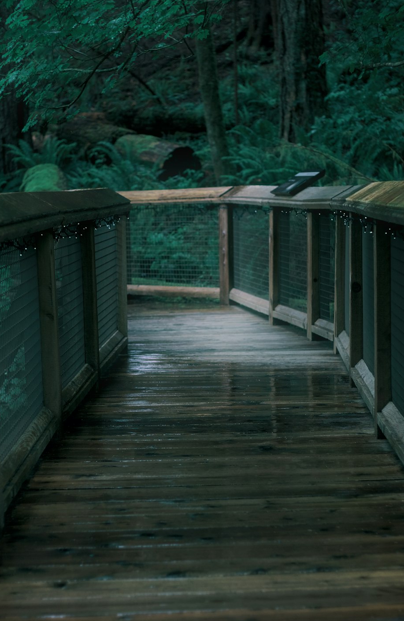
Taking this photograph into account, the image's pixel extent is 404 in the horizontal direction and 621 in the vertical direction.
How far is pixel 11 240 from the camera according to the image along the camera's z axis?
136 inches

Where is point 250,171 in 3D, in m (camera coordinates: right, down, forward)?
(0.74, -2.14, 11.48)

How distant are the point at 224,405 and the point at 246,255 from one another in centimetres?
434

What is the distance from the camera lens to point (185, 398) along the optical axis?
17.2 feet

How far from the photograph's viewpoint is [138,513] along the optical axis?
3.28m

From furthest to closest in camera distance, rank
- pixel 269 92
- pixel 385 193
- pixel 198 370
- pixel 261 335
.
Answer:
pixel 269 92
pixel 261 335
pixel 198 370
pixel 385 193

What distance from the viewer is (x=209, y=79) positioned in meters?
11.9

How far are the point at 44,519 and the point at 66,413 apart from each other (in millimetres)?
1366

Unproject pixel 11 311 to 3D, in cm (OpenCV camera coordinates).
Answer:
(-91, 1, 356)

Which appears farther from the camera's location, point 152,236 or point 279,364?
point 152,236

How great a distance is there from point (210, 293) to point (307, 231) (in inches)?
115

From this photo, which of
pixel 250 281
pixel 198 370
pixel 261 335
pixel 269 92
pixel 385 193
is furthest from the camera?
pixel 269 92

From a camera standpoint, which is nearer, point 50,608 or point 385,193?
point 50,608

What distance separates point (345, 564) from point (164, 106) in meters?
14.5

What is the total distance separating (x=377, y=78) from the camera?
38.8 ft

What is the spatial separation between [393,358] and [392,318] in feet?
0.74

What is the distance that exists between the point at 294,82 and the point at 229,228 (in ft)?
9.52

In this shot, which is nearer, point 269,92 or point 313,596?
point 313,596

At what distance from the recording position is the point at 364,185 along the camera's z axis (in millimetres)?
5935

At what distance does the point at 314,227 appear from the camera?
703cm

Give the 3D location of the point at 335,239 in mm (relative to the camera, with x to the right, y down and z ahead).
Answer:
(1138, -608, 6344)

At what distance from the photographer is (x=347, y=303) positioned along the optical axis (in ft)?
19.4

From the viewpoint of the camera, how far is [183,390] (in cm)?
548
